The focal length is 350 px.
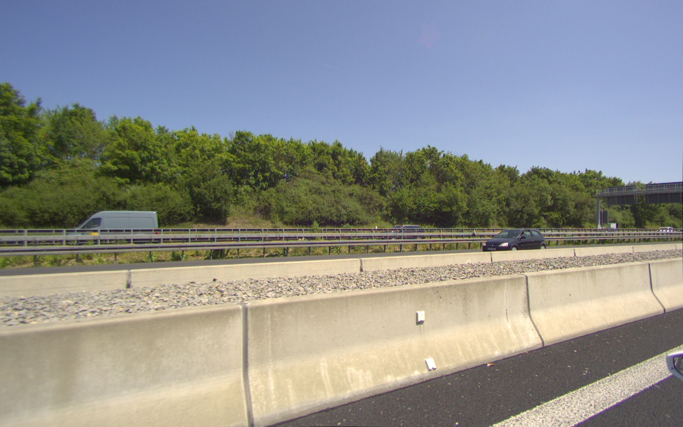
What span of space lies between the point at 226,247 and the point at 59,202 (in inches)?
833

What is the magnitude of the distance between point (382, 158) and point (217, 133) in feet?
82.8

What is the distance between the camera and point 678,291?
21.5 ft

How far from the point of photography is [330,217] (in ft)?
146

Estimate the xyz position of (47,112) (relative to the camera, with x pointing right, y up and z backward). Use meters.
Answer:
(-35.08, 11.75, -41.39)

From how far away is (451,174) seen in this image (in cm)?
5904

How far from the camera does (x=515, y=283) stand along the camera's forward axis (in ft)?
14.1

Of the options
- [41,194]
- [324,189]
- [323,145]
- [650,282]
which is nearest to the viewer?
[650,282]

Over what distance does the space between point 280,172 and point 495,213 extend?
40498mm

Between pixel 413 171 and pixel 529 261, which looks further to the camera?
pixel 413 171

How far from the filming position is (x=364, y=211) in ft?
158

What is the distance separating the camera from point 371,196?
49.3 meters

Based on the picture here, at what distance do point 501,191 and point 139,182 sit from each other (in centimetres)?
5738

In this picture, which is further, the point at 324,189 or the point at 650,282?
the point at 324,189

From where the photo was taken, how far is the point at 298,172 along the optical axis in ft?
155

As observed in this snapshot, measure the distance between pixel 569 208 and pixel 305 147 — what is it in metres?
57.4

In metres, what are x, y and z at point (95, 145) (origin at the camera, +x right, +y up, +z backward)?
(-26.60, 7.25, -37.48)

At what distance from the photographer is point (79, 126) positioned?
36397 mm

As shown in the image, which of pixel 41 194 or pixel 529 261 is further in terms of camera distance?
pixel 41 194

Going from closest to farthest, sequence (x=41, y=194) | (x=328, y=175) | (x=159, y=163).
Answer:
(x=41, y=194) → (x=159, y=163) → (x=328, y=175)

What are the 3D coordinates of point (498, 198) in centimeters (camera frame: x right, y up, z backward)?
(2776, 302, -6288)

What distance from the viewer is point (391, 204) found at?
50577 millimetres

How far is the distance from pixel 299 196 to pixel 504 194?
40376 millimetres
